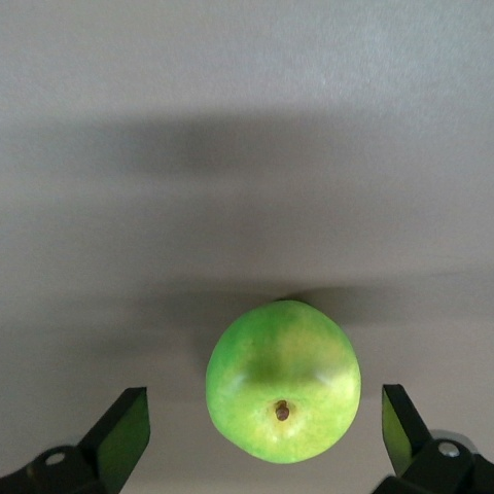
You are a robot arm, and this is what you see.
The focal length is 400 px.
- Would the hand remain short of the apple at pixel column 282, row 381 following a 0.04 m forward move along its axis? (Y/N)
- N
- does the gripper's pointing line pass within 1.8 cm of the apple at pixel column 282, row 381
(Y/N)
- Y
